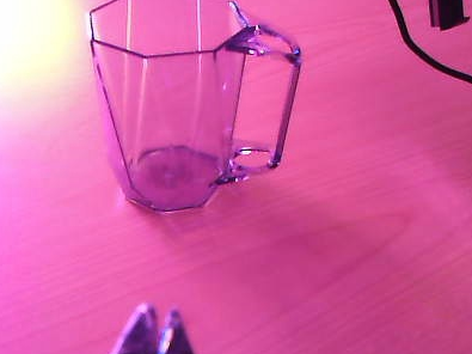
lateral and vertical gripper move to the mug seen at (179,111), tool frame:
0.9 cm to the left; 4.8 cm down
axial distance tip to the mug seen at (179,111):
16.7 cm
